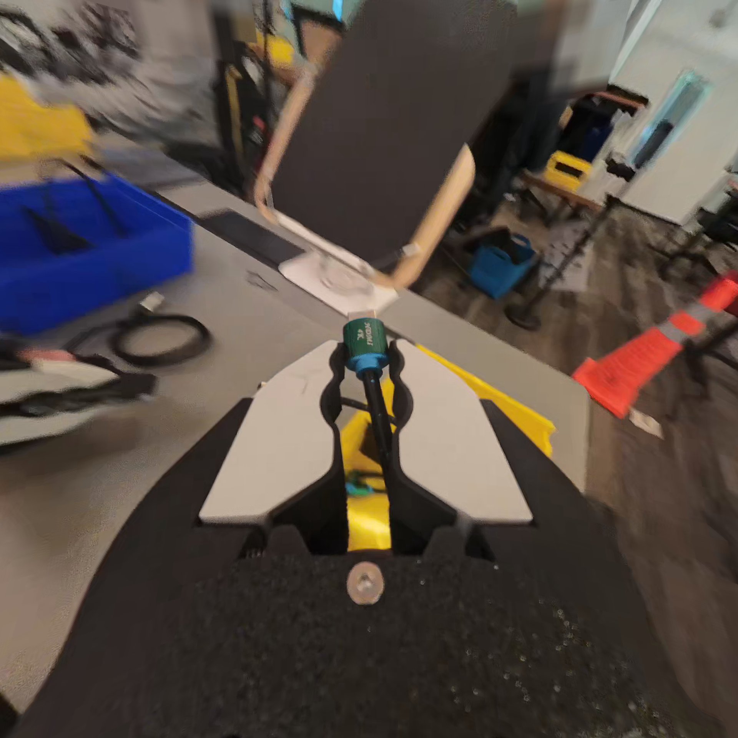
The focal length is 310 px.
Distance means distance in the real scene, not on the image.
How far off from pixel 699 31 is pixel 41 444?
725.9cm

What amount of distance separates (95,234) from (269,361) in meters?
0.443

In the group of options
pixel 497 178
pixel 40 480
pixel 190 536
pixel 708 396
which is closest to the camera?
pixel 190 536

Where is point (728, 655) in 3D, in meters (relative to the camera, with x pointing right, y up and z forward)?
(1.164, -0.926, 1.002)

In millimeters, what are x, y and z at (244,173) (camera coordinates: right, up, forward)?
(-568, 888, 1409)

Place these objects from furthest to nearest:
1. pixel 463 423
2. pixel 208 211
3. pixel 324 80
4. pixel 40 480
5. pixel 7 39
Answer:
pixel 7 39
pixel 208 211
pixel 324 80
pixel 40 480
pixel 463 423

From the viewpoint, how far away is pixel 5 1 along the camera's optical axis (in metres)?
0.800

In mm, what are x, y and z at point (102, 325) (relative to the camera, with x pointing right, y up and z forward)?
(-391, 63, 454)

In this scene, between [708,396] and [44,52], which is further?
[708,396]

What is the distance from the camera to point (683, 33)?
3.986m

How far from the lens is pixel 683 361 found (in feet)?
7.207

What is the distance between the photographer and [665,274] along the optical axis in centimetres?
337.6

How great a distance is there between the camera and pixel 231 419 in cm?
8.6

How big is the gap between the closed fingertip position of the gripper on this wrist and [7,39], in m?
1.433

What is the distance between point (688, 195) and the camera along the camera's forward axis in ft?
15.567

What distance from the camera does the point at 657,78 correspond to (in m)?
4.277

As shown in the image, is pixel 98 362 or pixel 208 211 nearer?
pixel 98 362

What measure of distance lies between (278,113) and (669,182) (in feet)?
19.237

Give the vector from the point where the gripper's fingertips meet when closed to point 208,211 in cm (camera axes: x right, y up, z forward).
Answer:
(-39.0, 37.3, 60.9)

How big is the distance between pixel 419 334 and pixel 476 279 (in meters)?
1.731

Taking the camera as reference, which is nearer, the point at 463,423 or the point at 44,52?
the point at 463,423

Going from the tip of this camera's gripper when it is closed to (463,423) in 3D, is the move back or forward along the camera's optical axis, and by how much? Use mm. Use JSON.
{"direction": "back", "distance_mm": 58}

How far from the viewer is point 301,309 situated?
59.6cm

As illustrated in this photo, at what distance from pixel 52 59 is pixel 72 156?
353 mm

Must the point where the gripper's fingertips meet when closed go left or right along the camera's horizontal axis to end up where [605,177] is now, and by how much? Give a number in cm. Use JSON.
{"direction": "right", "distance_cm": 283.6}

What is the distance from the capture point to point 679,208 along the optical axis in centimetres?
487.1

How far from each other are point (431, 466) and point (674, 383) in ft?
8.988
